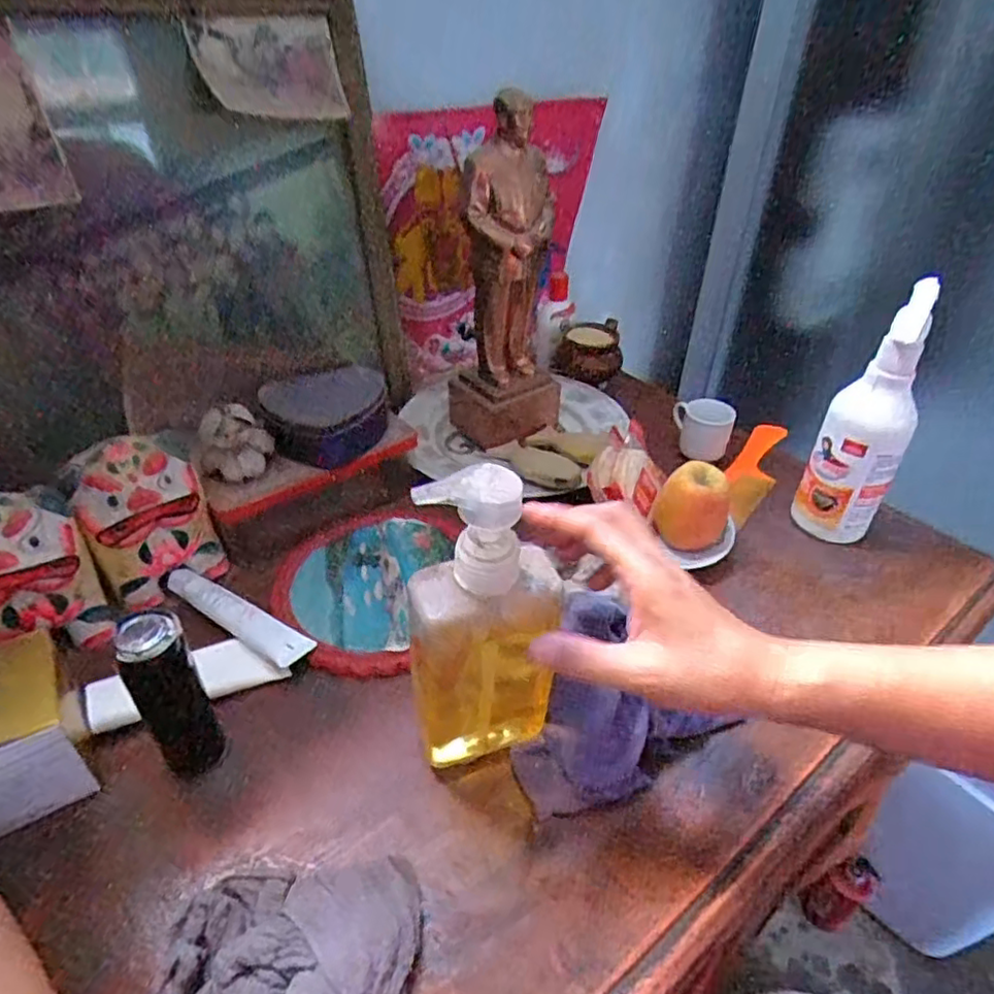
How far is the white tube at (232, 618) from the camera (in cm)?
53.4
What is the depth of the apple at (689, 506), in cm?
59.0
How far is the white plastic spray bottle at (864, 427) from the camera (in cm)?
59.8
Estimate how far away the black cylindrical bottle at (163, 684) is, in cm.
41.7
